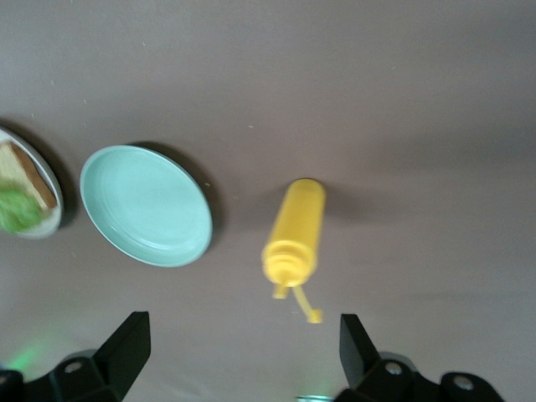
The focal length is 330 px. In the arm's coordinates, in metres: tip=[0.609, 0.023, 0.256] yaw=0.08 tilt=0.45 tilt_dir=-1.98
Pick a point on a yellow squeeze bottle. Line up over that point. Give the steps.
Yellow squeeze bottle: pixel (289, 253)
Where the gripper would land: (306, 147)
Gap right in the picture ≈ 0.003 m
Gap up in the picture ≈ -0.050 m
Picture right, in the arm's axes = (cos(yaw), sin(yaw)) = (cos(0.08), sin(0.08)) = (0.997, 0.080)
Picture up, in the arm's axes = (-sin(yaw), cos(yaw)) = (-0.080, 0.997)
Move = gap right * picture right + gap up * picture up = 0.003 * (0.997, 0.080) + (-0.050) * (-0.080, 0.997) = (0.007, -0.050) m
New position = tip + move = (0.609, 0.023) + (0.007, -0.050) = (0.616, -0.027) m
Length of the move = sqrt(0.007^2 + (-0.050)^2) = 0.050 m
Already lined up (within 0.02 m)? 0.050 >= 0.02, so no
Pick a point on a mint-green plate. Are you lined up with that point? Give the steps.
Mint-green plate: pixel (144, 203)
Where the gripper would land: (306, 147)
Gap right in the picture ≈ -0.237 m
Gap up in the picture ≈ -0.104 m
Picture right, in the arm's axes = (cos(yaw), sin(yaw)) = (cos(0.08), sin(0.08)) = (0.997, 0.080)
Picture up, in the arm's axes = (-sin(yaw), cos(yaw)) = (-0.080, 0.997)
Move = gap right * picture right + gap up * picture up = -0.237 * (0.997, 0.080) + (-0.104) * (-0.080, 0.997) = (-0.228, -0.123) m
New position = tip + move = (0.609, 0.023) + (-0.228, -0.123) = (0.381, -0.100) m
Length of the move = sqrt((-0.228)^2 + (-0.123)^2) = 0.259 m
Lined up (within 0.02 m)? 0.259 >= 0.02, so no
